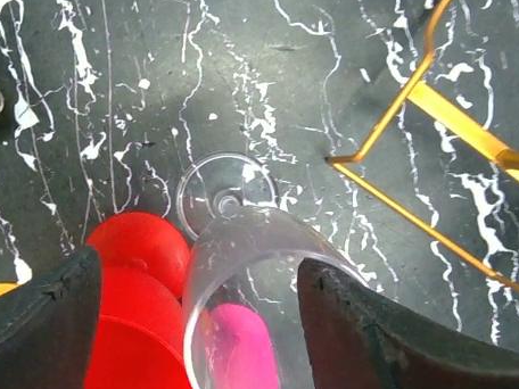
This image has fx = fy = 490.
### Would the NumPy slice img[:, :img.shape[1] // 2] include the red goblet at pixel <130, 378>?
yes

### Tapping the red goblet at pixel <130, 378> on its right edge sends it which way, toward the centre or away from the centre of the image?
away from the centre

